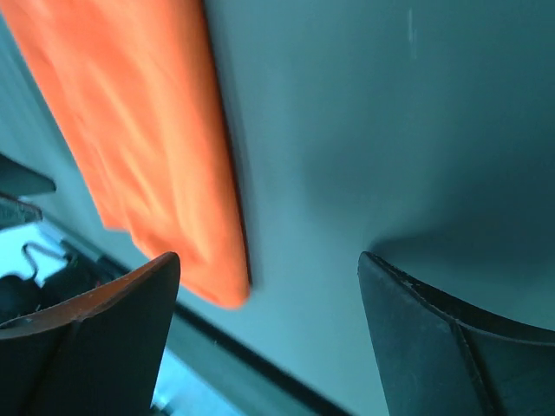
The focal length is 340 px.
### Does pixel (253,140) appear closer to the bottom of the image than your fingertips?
No.

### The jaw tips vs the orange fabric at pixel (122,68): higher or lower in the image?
Lower.

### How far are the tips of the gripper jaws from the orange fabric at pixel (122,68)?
130mm.

